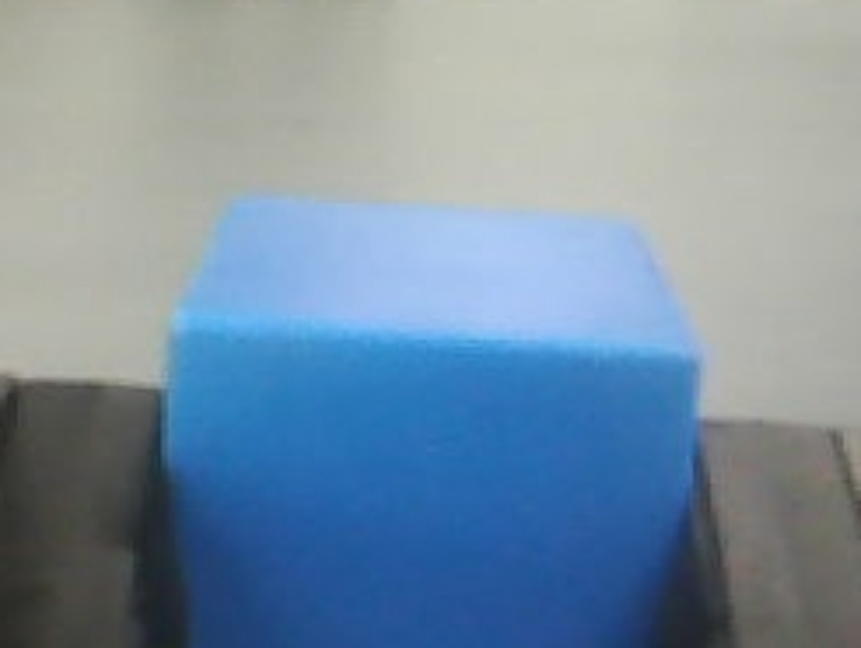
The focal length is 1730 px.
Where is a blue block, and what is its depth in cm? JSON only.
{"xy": [432, 425], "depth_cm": 10.2}
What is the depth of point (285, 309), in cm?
10.3
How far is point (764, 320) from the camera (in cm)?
235.5
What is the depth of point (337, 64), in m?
3.357
